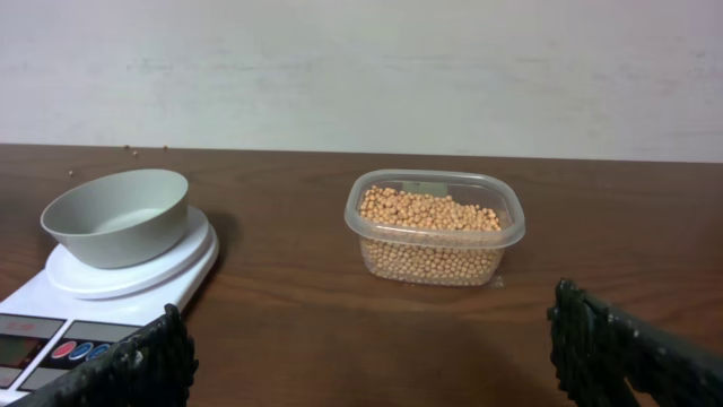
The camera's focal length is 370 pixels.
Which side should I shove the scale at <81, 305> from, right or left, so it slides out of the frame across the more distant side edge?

left

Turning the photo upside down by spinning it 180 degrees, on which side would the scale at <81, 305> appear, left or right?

right

